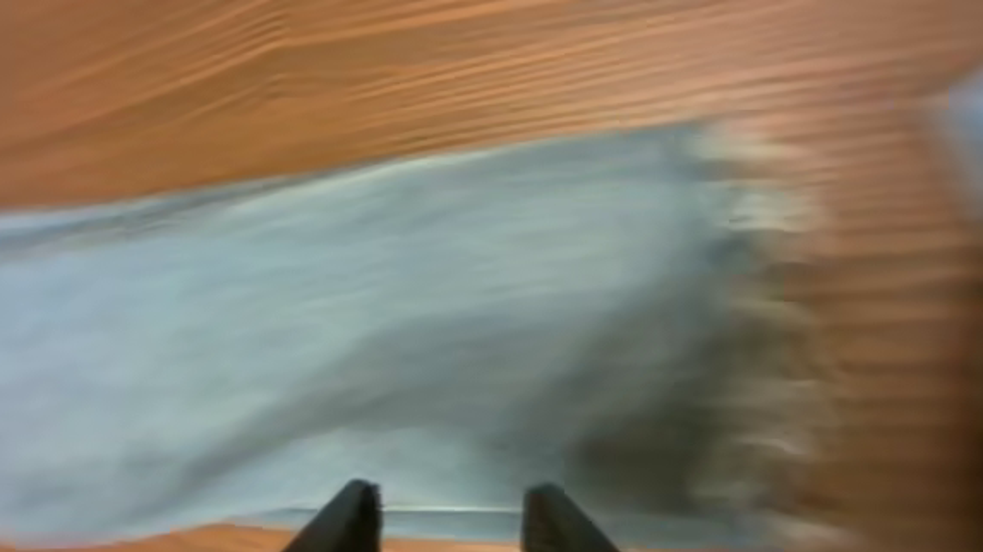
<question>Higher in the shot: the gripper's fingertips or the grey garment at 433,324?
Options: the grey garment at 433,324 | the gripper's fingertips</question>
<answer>the grey garment at 433,324</answer>
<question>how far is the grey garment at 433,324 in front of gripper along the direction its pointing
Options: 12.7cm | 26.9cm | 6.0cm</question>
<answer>12.7cm</answer>
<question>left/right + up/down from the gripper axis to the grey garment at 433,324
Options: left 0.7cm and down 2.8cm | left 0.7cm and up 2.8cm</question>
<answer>left 0.7cm and down 2.8cm</answer>
